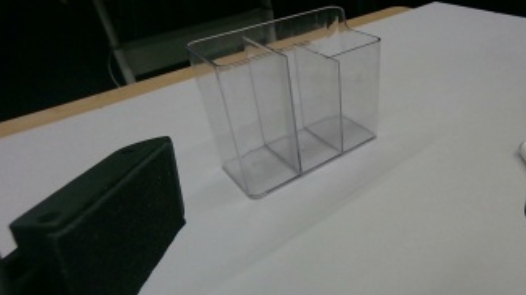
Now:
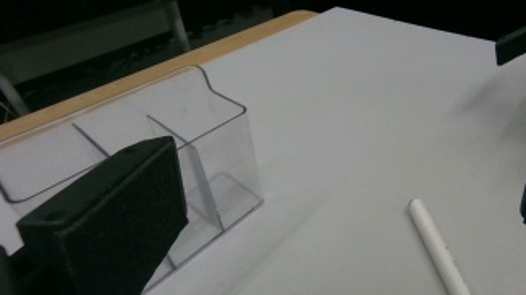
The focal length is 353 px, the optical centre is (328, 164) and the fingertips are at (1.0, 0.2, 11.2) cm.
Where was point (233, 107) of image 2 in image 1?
[368, 38]
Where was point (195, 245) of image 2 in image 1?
[318, 159]
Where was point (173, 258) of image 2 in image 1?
[302, 166]
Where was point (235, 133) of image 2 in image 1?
[368, 58]
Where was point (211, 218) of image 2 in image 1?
[331, 142]
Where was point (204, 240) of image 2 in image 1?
[326, 158]
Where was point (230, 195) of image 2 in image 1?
[347, 129]
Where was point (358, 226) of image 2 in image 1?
[467, 160]
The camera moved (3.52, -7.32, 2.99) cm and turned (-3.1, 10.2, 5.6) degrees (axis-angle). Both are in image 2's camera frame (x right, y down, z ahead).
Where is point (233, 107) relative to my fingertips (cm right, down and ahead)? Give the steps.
In image 1: (368, 38)
Lens distortion: small
Corrected for the turn = (368, 38) rotated by (3.1, -10.2, -5.6) degrees = (292, 16)
Shift in y = 16 - 107 = -91 px
Pixels from centre = 16 - 164 = -148 px
Depth = (focal length * move down - pixels from centre * move ahead) / shift = (353 * (-7.32) - (-148) * 2.99) / (-91) = (-2583.96 - (-442.52)) / (-91) = -2141.44 / (-91) = 23.5 cm
Right of the camera = (x - centre x) * depth / focal length = (233 - 328) * 23.5 / 353 = -6.3 cm
Down from the camera = (y - centre y) * depth / focal length = (107 - 164) * 23.5 / 353 = -3.8 cm
From the fingertips = (right, down, depth) - fingertips = (-6.3, -3.8, 23.5) - (1.0, 0.2, 11.2) = (-7.3, -4.0, 12.3) cm
Would the fingertips close on that exact spot? no
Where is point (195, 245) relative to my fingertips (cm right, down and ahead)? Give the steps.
In image 1: (318, 159)
Lens distortion: small
Corrected for the turn = (318, 159) rotated by (3.1, -10.2, -5.6) degrees = (253, 144)
Shift in y = 144 - 245 = -101 px
Pixels from centre = 144 - 164 = -20 px
Depth = (focal length * move down - pixels from centre * move ahead) / shift = (353 * (-7.32) - (-20) * 2.99) / (-101) = (-2583.96 - (-59.8)) / (-101) = -2524.16 / (-101) = 25.0 cm
Right of the camera = (x - centre x) * depth / focal length = (195 - 328) * 25.0 / 353 = -9.4 cm
Down from the camera = (y - centre y) * depth / focal length = (245 - 164) * 25.0 / 353 = 5.7 cm
From the fingertips = (right, down, depth) - fingertips = (-9.4, 5.7, 25.0) - (1.0, 0.2, 11.2) = (-10.4, 5.5, 13.8) cm
Would the fingertips close on that exact spot? no
